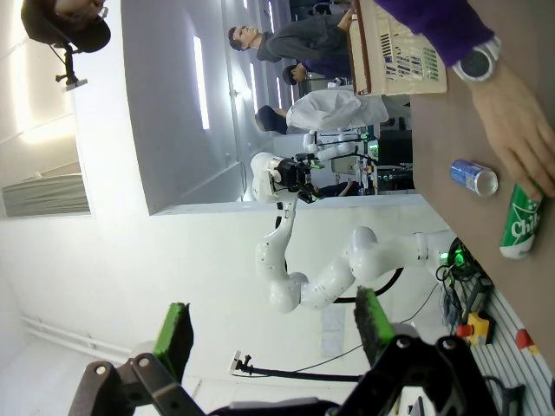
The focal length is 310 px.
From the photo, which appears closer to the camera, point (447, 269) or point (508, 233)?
point (508, 233)

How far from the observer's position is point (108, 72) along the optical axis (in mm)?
1914

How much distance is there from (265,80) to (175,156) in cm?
295.0

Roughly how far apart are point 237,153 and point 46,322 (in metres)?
3.559

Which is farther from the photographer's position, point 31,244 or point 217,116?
point 217,116

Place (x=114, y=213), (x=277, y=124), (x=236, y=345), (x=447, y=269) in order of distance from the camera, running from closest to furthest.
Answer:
(x=447, y=269)
(x=277, y=124)
(x=114, y=213)
(x=236, y=345)

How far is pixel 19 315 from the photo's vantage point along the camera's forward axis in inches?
122.29

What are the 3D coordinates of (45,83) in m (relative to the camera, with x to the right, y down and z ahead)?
(-2.521, -1.415, 2.498)

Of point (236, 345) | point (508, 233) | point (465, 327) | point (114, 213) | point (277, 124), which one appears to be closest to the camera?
point (508, 233)

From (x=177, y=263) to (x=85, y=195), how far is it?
1.076m

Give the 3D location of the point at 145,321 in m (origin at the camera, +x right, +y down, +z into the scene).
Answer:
(-1.260, 1.028, 2.661)

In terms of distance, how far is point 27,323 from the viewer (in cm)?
319.7

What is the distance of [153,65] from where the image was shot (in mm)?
2262

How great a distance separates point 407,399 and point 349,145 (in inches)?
95.25

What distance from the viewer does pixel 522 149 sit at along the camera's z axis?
29.2 centimetres

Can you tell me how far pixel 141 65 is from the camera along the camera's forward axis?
2108 mm

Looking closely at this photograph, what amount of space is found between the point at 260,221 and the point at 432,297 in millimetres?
1300

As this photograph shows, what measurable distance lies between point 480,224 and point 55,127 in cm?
369.3

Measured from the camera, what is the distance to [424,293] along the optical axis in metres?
1.912

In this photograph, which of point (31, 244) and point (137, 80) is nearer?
point (137, 80)

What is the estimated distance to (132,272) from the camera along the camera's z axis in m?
2.469

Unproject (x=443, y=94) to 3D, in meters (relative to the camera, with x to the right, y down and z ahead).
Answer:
(0.419, -0.301, 0.672)

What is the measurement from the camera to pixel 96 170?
2.198m
